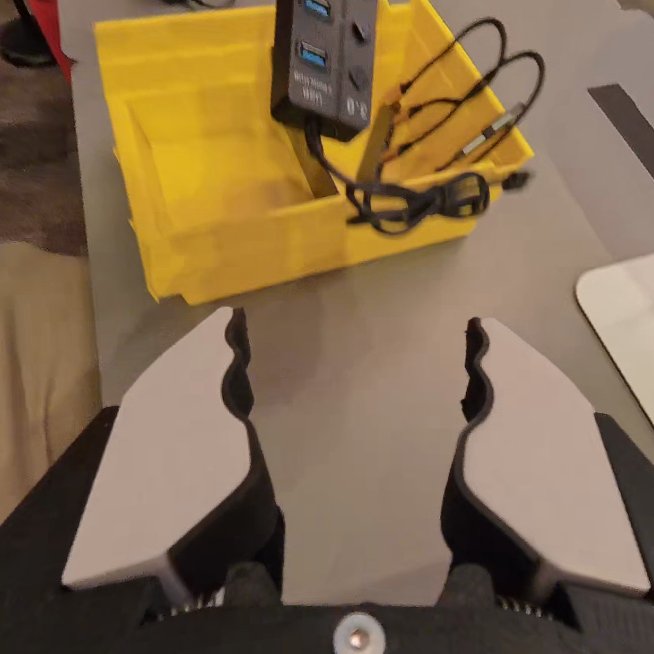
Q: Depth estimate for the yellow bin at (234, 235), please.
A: 29.2 centimetres
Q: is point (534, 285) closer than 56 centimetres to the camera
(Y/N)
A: Y
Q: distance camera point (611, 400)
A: 33.6 centimetres
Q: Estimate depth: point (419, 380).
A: 34.1 centimetres
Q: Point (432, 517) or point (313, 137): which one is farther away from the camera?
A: point (432, 517)
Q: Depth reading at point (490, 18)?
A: 53.6 centimetres
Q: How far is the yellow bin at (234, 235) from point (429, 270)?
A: 18.4 centimetres
